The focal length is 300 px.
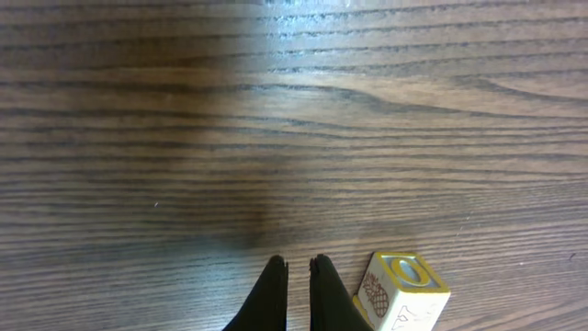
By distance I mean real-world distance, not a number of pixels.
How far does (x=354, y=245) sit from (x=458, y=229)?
0.064 meters

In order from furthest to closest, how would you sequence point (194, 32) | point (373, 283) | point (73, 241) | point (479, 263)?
point (479, 263), point (373, 283), point (73, 241), point (194, 32)

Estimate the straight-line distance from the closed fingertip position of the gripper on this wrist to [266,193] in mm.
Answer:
46

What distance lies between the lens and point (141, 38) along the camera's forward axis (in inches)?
3.93

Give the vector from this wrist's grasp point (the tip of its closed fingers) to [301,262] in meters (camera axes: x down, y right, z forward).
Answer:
(0.016, 0.004, 0.060)

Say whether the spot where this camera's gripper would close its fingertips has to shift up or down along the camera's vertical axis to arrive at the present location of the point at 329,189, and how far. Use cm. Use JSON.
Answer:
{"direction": "up", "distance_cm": 2.3}

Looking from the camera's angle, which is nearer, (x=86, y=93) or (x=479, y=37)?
(x=86, y=93)

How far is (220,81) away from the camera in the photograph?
0.111 metres

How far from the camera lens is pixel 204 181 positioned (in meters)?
0.125

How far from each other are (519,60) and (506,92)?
0.014m

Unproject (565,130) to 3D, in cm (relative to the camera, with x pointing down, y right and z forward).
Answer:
(-1.9, 14.3, 15.7)

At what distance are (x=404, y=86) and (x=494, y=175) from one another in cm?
7.8

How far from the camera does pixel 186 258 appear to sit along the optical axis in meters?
0.139

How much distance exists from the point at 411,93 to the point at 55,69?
0.438 feet

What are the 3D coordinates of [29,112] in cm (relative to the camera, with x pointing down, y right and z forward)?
(-1.9, -9.1, 10.1)

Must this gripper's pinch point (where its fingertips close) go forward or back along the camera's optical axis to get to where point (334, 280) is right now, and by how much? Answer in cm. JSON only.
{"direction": "back", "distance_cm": 2.0}

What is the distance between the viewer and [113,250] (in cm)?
12.9

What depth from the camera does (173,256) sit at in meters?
0.137

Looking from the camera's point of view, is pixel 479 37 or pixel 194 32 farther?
pixel 479 37

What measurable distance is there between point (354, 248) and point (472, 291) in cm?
10.3

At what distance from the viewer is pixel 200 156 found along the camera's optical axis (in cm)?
12.1

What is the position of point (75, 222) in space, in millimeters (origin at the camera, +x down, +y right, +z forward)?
(23, -90, 121)

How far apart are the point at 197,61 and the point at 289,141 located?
0.047 meters

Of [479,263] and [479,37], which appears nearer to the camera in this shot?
[479,37]

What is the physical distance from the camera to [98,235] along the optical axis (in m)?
0.125

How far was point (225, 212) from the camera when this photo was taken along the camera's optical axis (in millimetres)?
133

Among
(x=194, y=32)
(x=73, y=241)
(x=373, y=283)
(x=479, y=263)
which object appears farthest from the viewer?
(x=479, y=263)
